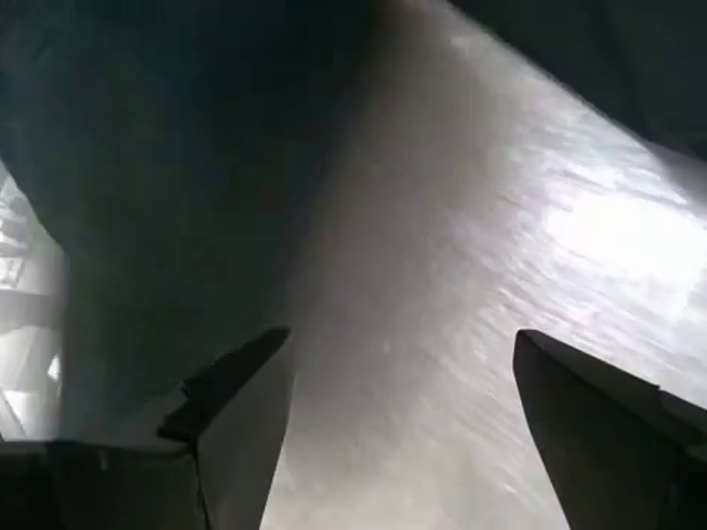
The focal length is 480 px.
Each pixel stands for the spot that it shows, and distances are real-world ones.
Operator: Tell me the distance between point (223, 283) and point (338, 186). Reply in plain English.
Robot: It's about 99 mm.
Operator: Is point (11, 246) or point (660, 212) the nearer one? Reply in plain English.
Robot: Point (660, 212), by the look of it.
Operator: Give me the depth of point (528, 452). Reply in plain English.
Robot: Maybe 178 mm.
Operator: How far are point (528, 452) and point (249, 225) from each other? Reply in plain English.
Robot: Roughly 204 mm.
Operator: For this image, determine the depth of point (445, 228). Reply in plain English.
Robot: 222 mm, roughly.
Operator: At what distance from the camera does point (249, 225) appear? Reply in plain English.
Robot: The camera is 302 mm from point (249, 225).
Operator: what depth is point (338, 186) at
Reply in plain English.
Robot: 268 mm from the camera.
